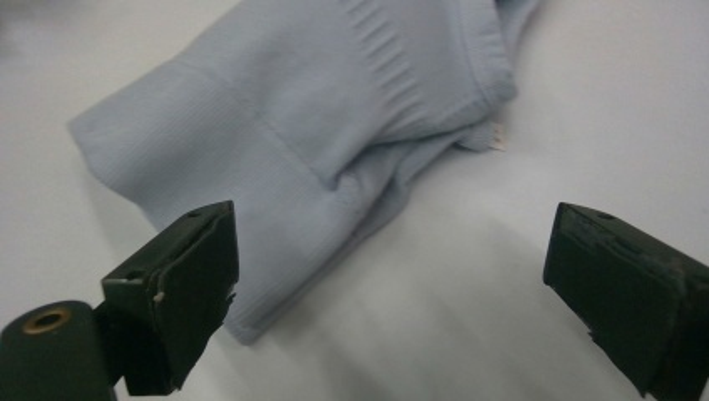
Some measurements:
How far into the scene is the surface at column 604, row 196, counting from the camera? Close to 15.3 cm.
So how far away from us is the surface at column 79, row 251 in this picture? I'd estimate 15.6 cm.
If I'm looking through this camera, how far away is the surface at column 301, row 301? Approximately 13.5 cm.
